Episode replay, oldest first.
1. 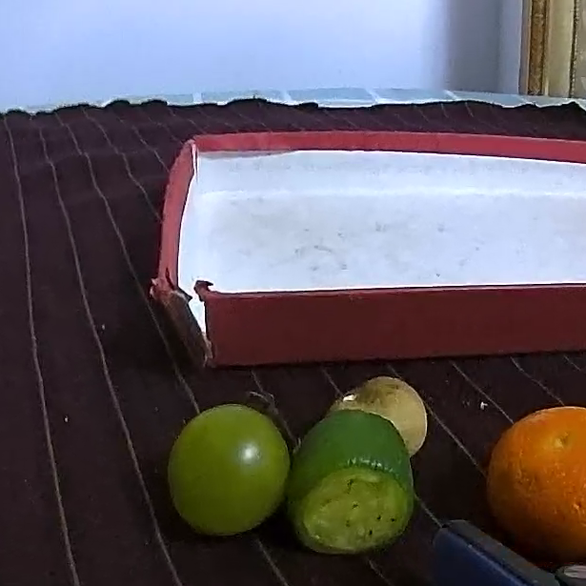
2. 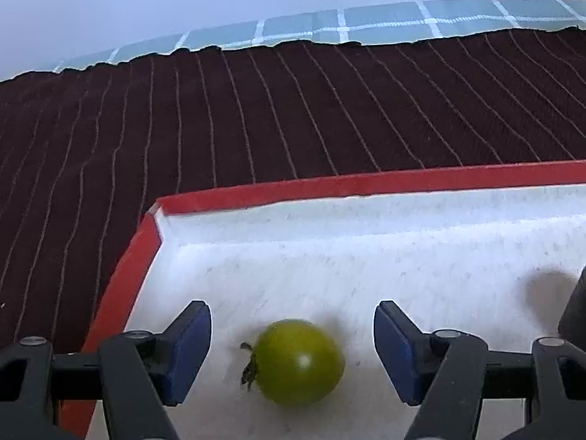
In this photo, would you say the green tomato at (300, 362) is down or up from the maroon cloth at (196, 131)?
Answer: Down.
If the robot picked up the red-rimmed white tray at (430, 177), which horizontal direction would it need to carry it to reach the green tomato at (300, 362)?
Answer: Left.
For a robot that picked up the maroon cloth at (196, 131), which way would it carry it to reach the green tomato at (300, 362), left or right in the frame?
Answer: Right.
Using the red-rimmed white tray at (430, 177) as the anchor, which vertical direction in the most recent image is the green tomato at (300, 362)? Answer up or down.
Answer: Down.
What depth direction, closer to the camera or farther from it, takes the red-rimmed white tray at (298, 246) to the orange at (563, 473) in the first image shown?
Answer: Closer.
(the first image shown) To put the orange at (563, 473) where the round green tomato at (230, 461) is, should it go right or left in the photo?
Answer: Left.
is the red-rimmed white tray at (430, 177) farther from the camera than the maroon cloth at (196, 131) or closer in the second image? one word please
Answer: Closer.
